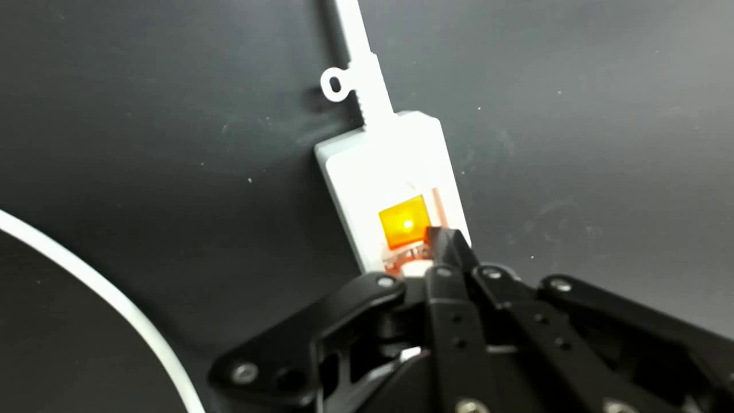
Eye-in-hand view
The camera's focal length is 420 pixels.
Say whether the orange switch @ (402,222) is located less than 50 cm from the camera that shot this.
(1) Yes (2) No
Answer: 1
How far away from the viewer does pixel (420,31) sit?
(1) 19.9 cm (2) 37.0 cm
Answer: 1
Can you tell how far pixel (317,280) is from the camera?
(1) 10.8 cm (2) 22.5 cm (3) 47.1 cm
Answer: 2
Depth to pixel (27,253), please.
(1) 8.7 cm (2) 12.7 cm (3) 18.6 cm
Answer: 3
Say the depth of pixel (16,322).
(1) 19.3 cm (2) 13.0 cm (3) 28.8 cm
Answer: 1
From the orange switch @ (402,222), how far is pixel (366,39)?
(1) 4.1 cm (2) 2.0 cm (3) 8.3 cm
Answer: 3
